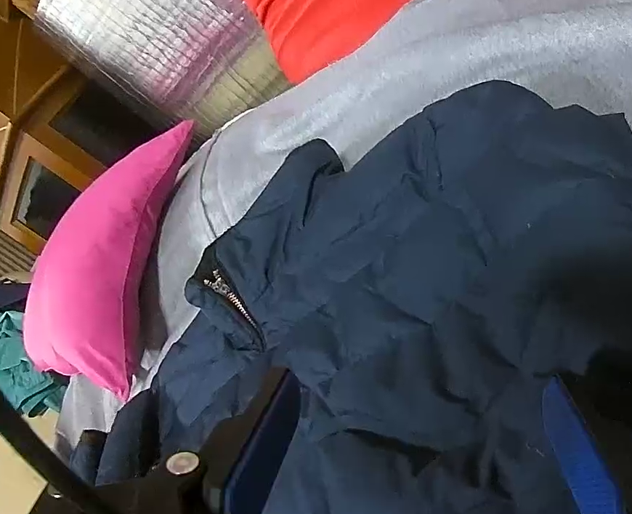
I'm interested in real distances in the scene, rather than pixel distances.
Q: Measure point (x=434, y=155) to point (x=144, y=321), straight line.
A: 52.1 cm
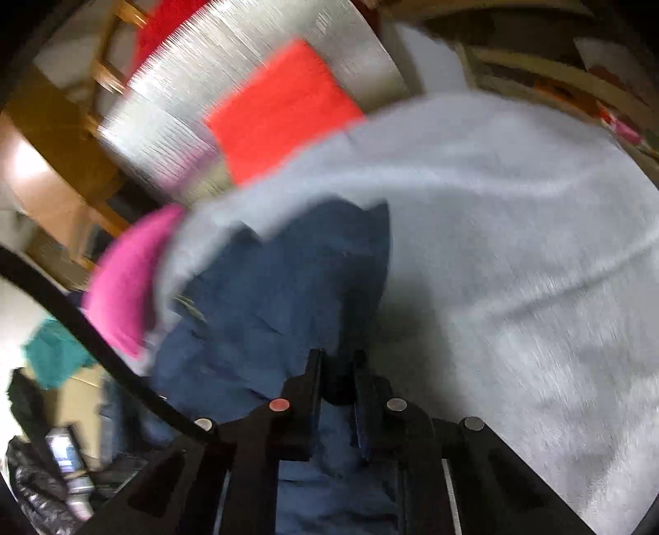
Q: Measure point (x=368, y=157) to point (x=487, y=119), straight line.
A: 18.0 cm
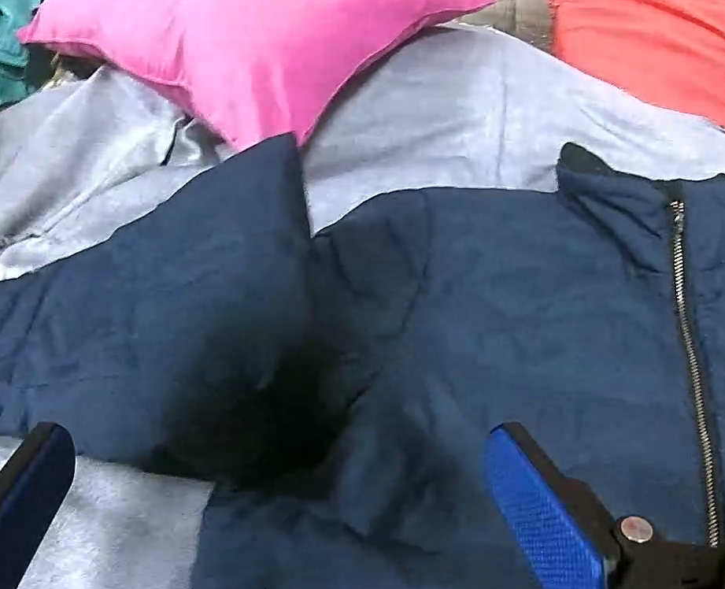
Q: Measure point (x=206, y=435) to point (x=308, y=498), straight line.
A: 5.5 cm
